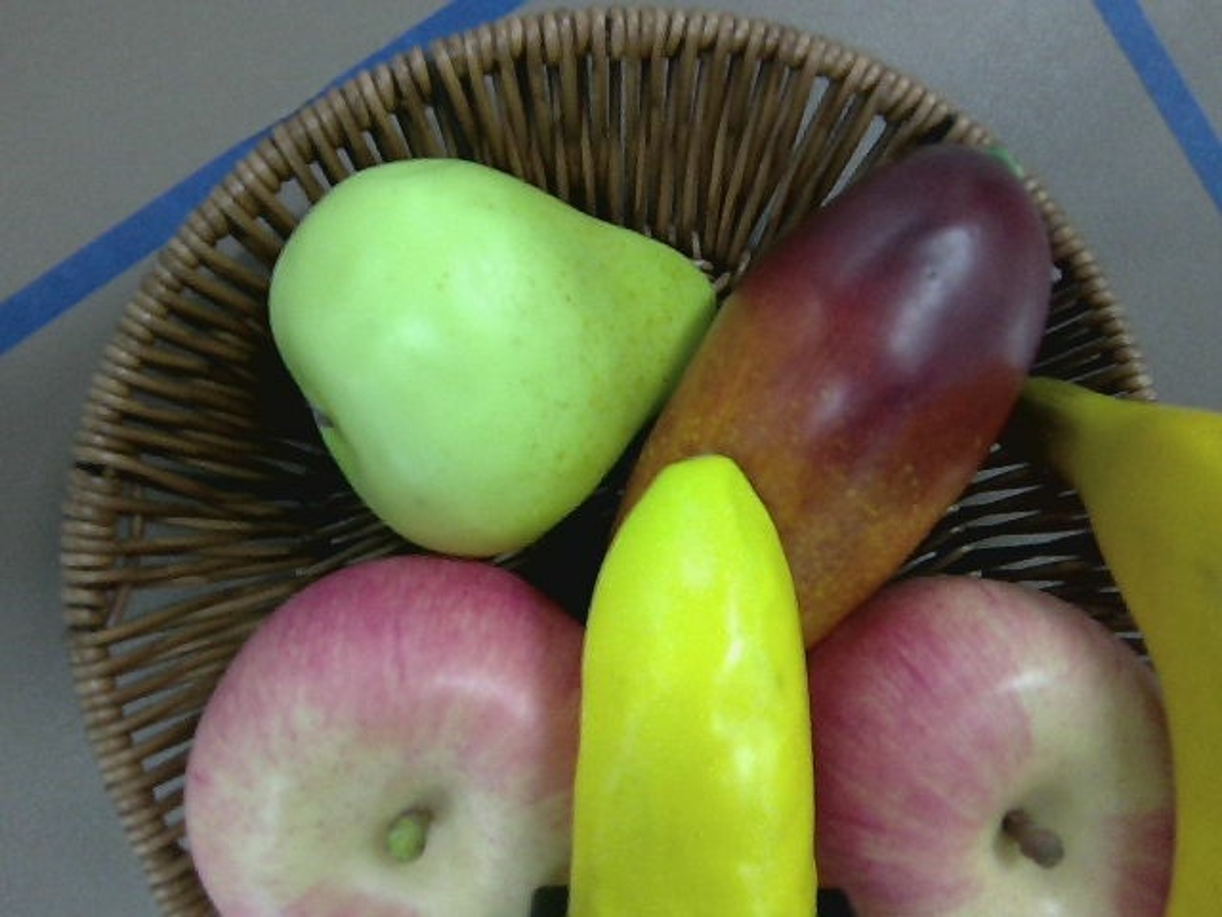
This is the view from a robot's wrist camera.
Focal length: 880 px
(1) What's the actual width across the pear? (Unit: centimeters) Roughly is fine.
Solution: approx. 7 centimetres
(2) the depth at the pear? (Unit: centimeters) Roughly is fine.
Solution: approx. 15 centimetres
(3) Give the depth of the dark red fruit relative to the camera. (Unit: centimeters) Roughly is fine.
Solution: approx. 15 centimetres
